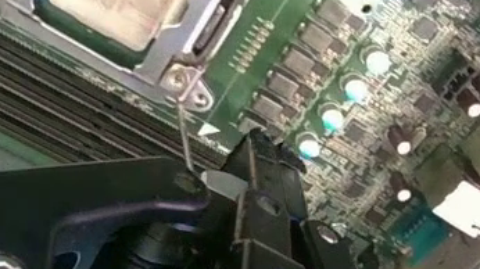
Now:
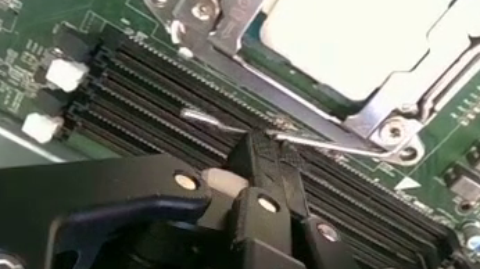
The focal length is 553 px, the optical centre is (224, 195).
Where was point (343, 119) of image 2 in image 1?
[132, 69]
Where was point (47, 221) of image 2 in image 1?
on the gripper
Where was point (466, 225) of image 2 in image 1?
hidden
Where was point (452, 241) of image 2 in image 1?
hidden
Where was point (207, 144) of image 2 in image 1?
[29, 98]
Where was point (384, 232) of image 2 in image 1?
hidden
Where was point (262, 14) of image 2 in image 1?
out of view
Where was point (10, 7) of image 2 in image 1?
out of view
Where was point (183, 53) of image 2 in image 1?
out of view
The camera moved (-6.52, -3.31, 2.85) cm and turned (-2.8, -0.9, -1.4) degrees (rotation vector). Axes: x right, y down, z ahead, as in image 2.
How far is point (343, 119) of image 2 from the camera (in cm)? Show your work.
Match in image 1: (132, 69)
Lens distortion: small
Corrected for the turn = (132, 69) rotated by (2.8, 0.9, 1.4) degrees = (143, 38)
Disparity in x = 143 - 343 = -200 px
Pixels from centre = 143 - 224 = -81 px
Depth = (focal length * move right - pixels from centre * move ahead) / disparity = (553 * (-6.52) - (-81) * 2.85) / (-200) = (-3605.56 - (-230.85)) / (-200) = -3374.71 / (-200) = 16.9 cm
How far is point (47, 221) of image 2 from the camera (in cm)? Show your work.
Match in image 1: it moves with the camera, so can't triangulate
Depth ≈ 8.2 cm
